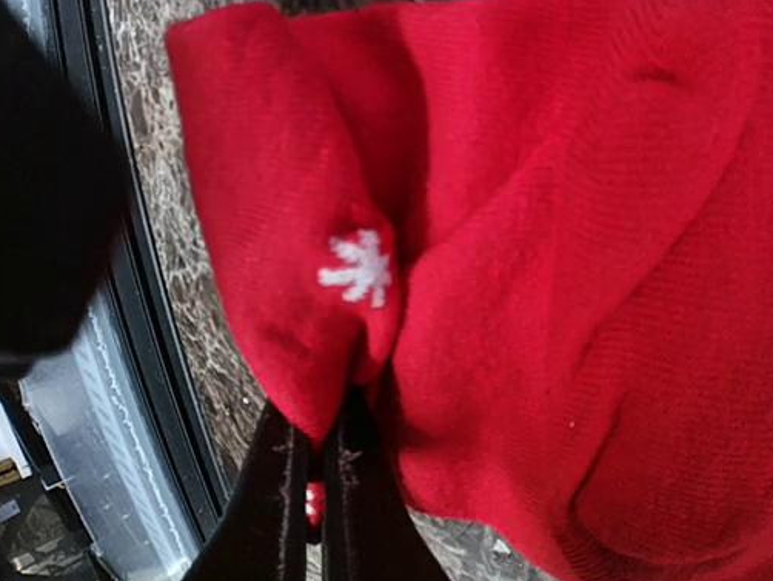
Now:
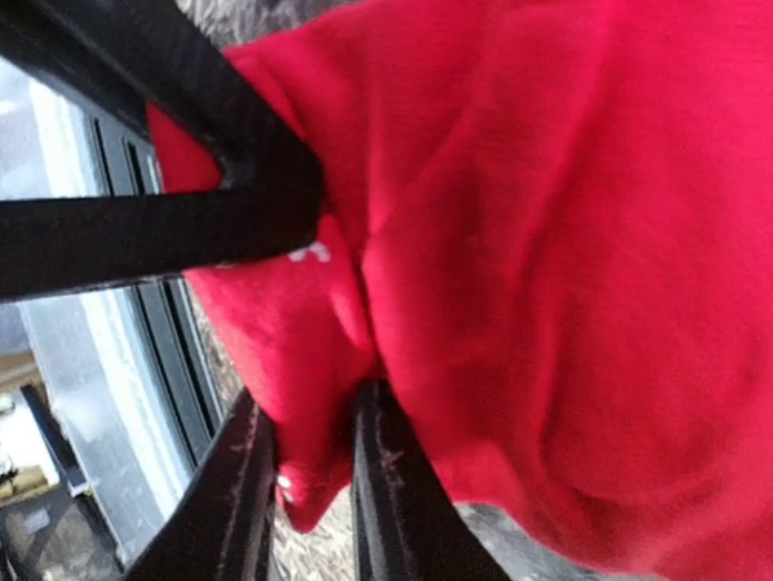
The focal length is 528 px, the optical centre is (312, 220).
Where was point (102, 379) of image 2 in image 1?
[83, 396]
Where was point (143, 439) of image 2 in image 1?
[127, 459]
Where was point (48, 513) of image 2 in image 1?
[18, 503]
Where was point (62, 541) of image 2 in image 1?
[31, 529]
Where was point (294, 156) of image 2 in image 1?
moved
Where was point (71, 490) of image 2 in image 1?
[44, 486]
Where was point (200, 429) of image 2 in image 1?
[190, 461]
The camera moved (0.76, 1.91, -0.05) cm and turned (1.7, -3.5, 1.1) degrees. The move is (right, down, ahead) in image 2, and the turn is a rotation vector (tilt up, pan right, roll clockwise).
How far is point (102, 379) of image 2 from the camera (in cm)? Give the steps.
Match in image 1: (83, 396)
Lens distortion: too large to triangulate
Depth ≈ 26.5 cm
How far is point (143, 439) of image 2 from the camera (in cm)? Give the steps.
Match in image 1: (127, 459)
Lens distortion: too large to triangulate
Depth ≈ 23.1 cm
